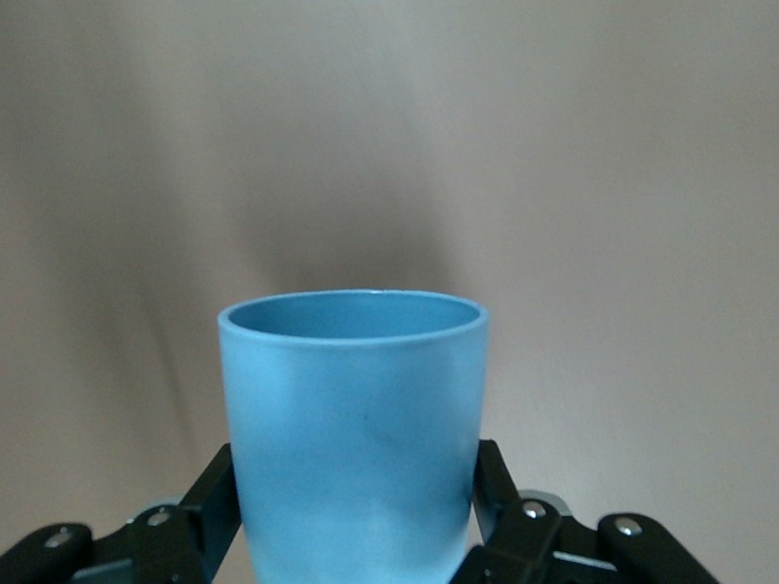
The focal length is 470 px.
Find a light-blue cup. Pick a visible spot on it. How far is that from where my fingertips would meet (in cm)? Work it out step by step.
Where the fingertips would meet: at (361, 465), depth ~ 16.4 cm
Light-blue cup: at (356, 386), depth ~ 11.9 cm
Ahead = object depth - fingertip depth = 11.9 - 16.4 = -4.5 cm
Right of the fingertips ~ 0.2 cm
Down from the fingertips ~ -3.6 cm
Distance = sqrt(ahead**2 + right**2 + down**2) = sqrt((-4.5)**2 + 0.2**2 + (-3.6)**2) = 5.8 cm
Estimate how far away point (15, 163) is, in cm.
34.3
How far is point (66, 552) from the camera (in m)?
0.099
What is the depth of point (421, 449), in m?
0.129
